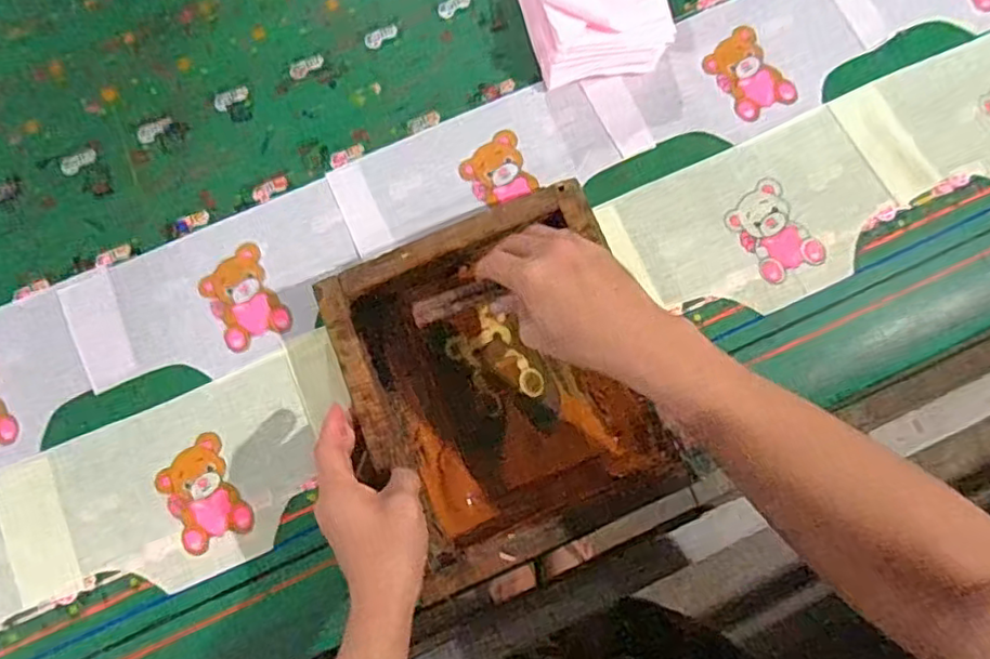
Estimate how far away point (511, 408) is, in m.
0.512
